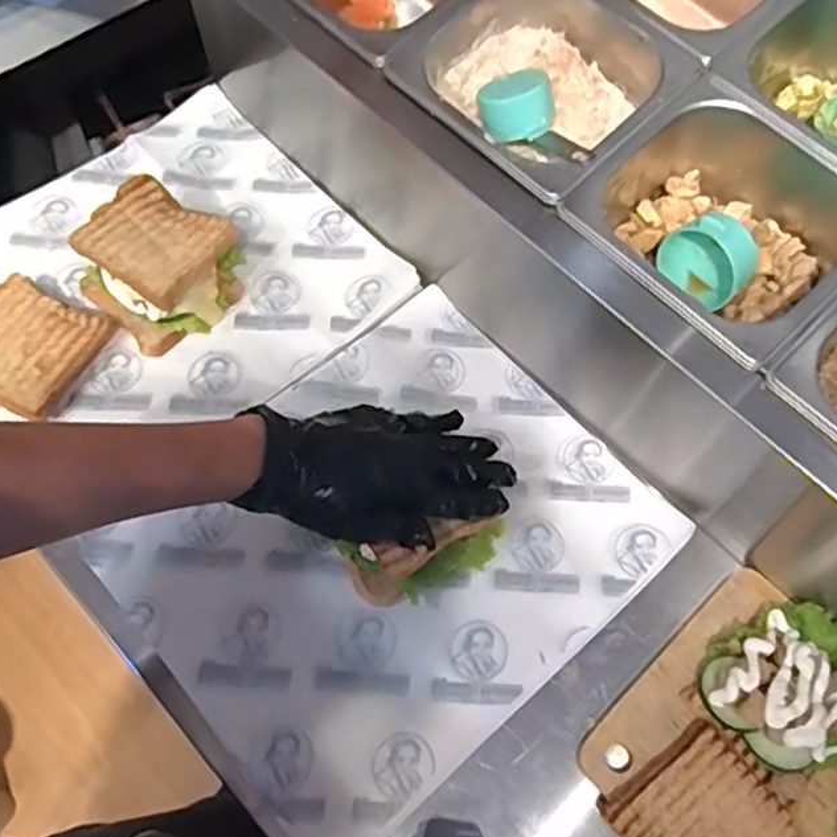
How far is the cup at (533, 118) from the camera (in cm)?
54.8
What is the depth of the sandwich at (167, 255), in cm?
60.9
